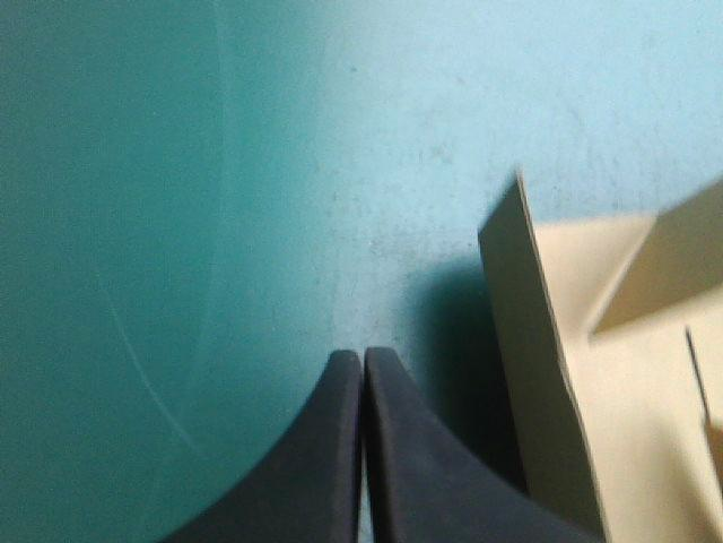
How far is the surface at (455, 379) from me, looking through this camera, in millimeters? ~294 mm
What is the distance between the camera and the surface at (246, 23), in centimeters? ~31.6 cm
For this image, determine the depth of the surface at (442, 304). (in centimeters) ~30.0 cm
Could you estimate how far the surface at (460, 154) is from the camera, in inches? ~12.4 in
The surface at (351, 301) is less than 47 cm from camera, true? Yep
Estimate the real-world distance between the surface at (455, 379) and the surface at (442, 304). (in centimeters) ~3.9 cm
